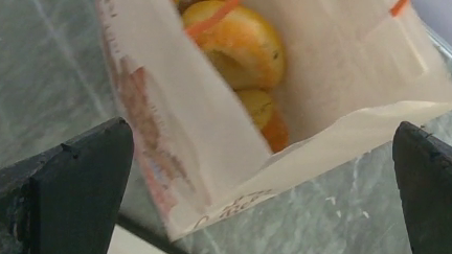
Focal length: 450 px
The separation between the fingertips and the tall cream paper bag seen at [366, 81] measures 15.8 cm.
